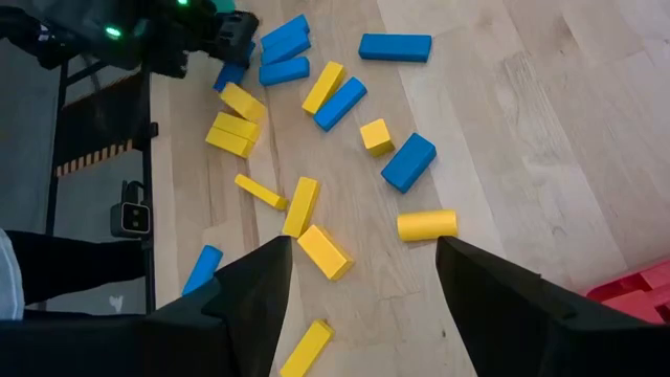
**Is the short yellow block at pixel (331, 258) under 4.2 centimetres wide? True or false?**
True

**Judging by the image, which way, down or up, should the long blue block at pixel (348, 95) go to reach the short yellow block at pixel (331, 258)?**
Down

